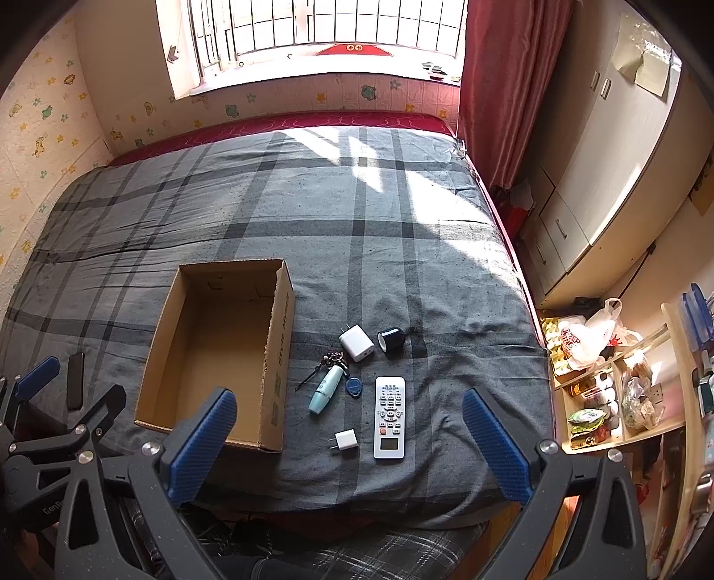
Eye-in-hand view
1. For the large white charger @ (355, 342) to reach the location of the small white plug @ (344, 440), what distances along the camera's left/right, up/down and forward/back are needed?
0.7 inches to the left, 5.6 inches down, 3.4 inches back.
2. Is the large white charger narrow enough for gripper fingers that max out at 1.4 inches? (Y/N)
N.
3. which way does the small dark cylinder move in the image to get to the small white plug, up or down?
Down.
